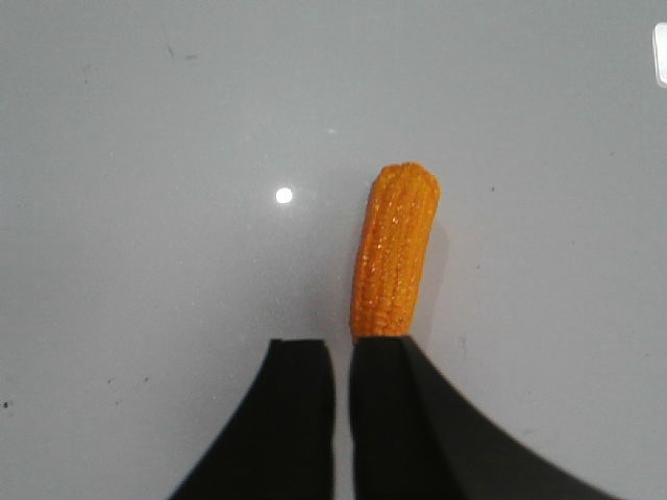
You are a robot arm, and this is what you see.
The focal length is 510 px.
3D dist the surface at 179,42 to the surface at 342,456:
0.371 m
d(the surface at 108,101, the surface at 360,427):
0.420 m
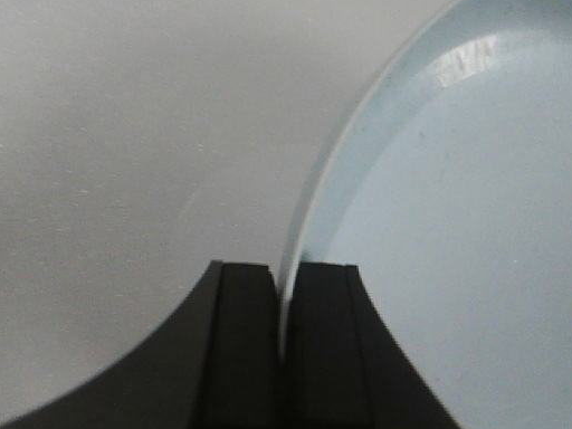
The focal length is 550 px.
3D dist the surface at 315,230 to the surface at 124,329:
0.132 m
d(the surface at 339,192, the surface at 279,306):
0.038 m
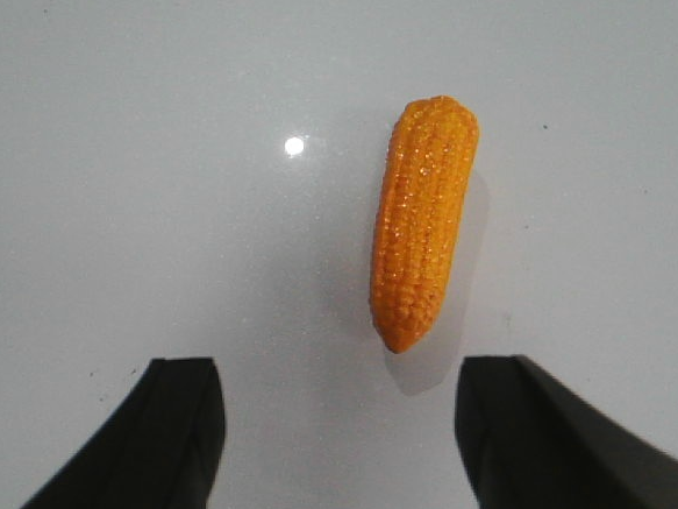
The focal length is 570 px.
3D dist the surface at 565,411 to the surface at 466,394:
0.020 m
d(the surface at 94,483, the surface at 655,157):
0.339 m
